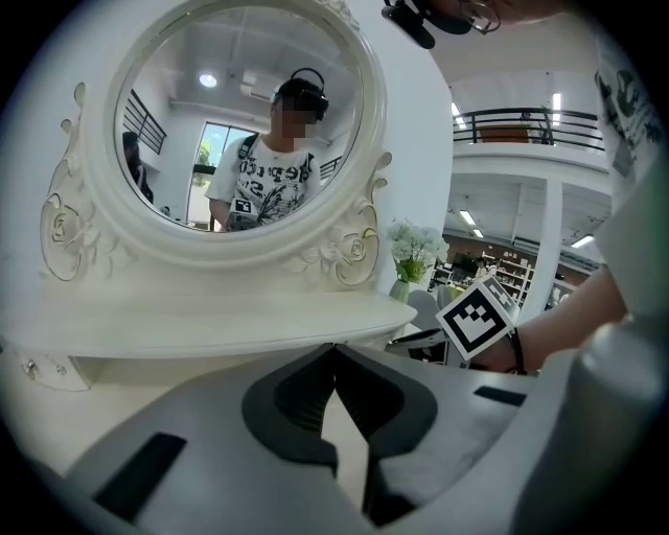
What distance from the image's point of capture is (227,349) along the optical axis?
0.435ft

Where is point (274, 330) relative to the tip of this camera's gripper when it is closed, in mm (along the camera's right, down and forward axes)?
(-82, 24, 69)

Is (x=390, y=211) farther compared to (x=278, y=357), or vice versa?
(x=390, y=211)

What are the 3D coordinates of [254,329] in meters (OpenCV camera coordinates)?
(-0.097, 0.075, 0.172)

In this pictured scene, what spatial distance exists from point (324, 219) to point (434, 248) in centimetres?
23.8

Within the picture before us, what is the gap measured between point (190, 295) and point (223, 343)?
0.373 feet

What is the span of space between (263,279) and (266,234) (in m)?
0.07

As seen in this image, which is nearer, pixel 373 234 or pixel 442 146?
pixel 373 234

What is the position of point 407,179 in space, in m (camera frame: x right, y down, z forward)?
(0.218, -0.267, 0.416)

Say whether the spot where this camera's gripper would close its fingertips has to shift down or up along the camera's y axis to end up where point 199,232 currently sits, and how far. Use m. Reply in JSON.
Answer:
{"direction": "up", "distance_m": 0.101}

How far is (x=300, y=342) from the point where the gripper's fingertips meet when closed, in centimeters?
8.5

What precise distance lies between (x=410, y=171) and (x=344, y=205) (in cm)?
32.1

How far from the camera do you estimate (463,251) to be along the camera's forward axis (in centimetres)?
410.0

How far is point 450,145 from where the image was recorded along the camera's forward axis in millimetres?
601

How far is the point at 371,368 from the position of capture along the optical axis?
0.07 m

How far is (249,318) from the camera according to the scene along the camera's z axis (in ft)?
0.63

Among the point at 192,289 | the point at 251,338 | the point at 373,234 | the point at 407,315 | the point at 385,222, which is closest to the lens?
the point at 251,338

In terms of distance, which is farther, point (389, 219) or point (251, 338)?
point (389, 219)

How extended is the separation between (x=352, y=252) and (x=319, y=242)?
0.226 feet

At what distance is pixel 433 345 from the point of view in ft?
0.62

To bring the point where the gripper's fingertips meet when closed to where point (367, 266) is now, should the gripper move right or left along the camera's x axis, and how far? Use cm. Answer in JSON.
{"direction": "right", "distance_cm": 6.7}

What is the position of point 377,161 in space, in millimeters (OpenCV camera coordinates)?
(89, -219, 283)

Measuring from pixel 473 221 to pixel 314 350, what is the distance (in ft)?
16.94

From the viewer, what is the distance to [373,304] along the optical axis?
313mm

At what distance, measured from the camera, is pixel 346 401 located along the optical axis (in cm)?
8.5

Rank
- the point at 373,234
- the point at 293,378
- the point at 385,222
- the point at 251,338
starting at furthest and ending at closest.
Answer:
the point at 385,222, the point at 373,234, the point at 251,338, the point at 293,378

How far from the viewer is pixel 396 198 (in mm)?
404
